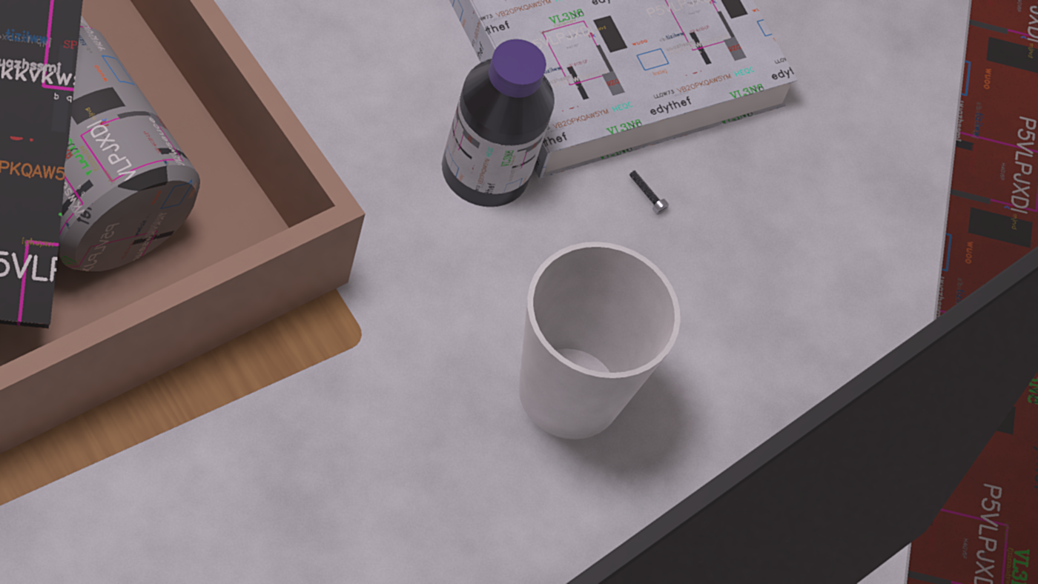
Can you tell how far the bottle @ column 499, row 126 is from the camera? 1.59 m
Range to the cup @ column 593, row 330? 1.60 m
How far is it from the bolt @ column 649, row 193 over to the cup @ column 593, row 330? 0.11 m
Based on this photo, what's the distance between pixel column 281, row 304 and the bottle @ column 499, row 126? 0.16 m
